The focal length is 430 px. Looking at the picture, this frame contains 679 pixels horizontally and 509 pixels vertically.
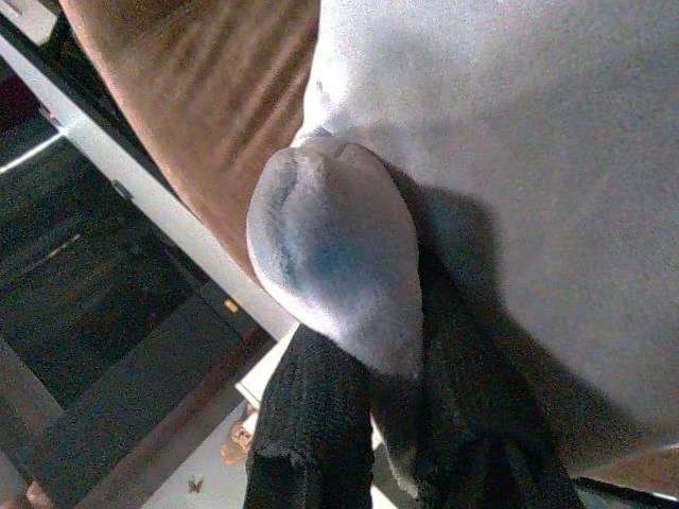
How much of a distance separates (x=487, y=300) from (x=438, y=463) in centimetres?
2.9

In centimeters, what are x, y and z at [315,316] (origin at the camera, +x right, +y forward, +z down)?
(-0.4, 6.3, 0.9)

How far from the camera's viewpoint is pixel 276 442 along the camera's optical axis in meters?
0.06

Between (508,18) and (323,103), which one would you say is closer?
(508,18)

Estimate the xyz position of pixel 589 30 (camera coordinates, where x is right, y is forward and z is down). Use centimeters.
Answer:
(3.5, 6.1, -3.2)

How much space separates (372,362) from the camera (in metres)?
0.07

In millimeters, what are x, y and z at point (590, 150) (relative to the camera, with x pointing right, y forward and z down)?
(37, 65, -16)

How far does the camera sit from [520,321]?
7.6 cm

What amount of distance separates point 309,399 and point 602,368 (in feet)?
0.16

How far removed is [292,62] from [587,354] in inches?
17.69

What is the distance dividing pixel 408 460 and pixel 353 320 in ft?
0.08

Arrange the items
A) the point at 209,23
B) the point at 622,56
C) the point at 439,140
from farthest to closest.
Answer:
1. the point at 209,23
2. the point at 439,140
3. the point at 622,56

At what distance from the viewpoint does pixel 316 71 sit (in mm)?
105

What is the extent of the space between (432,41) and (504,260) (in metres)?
0.04

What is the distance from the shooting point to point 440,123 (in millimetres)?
79

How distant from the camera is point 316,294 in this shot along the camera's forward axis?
0.204 feet

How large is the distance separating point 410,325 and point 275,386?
0.02 meters

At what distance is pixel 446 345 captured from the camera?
0.07m

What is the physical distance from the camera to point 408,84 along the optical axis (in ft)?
0.27

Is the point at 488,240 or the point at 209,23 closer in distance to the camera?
the point at 488,240

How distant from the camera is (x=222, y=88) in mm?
458

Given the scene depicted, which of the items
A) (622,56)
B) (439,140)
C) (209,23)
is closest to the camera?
(622,56)
